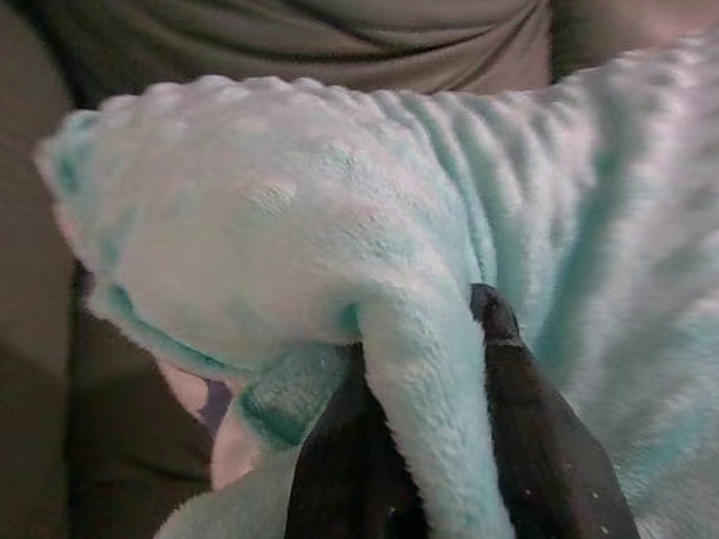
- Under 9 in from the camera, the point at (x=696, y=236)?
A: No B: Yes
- B
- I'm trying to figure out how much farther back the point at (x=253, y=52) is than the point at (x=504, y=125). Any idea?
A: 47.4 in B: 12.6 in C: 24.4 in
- B
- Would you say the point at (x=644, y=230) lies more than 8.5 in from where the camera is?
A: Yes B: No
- B
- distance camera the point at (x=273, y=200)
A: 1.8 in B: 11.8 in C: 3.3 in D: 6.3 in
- C
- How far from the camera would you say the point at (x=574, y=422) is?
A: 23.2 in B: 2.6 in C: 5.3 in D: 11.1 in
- B
